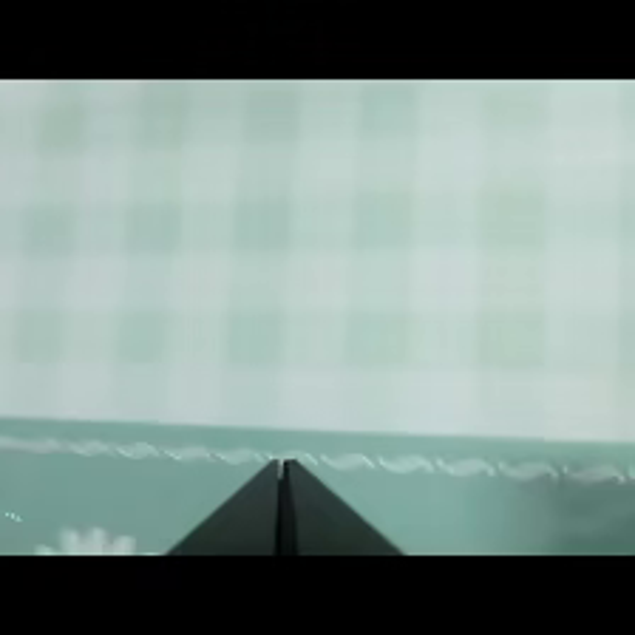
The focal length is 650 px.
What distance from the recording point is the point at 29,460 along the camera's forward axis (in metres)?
0.443

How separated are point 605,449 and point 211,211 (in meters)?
0.280

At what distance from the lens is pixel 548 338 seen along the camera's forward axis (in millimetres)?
378

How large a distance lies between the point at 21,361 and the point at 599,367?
370 millimetres

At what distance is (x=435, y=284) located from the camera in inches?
15.60

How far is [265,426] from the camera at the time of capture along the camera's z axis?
40.6 cm

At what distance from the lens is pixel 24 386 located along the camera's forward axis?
45.0 cm

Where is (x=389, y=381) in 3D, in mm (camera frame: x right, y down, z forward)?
(69, 17, 393)

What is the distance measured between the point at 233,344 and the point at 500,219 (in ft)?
0.595

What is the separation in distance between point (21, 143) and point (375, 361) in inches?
11.91

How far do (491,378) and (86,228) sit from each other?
28.7 centimetres

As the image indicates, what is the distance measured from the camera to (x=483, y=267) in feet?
1.292

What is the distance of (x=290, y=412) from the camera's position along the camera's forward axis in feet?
1.324

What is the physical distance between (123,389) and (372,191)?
20.8 cm

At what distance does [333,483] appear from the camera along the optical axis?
0.394m

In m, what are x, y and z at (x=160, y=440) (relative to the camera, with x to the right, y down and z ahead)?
(-0.075, 0.057, 0.422)

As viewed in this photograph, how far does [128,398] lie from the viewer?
1.413 feet

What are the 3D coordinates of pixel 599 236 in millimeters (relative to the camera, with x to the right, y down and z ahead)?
(189, -68, 381)
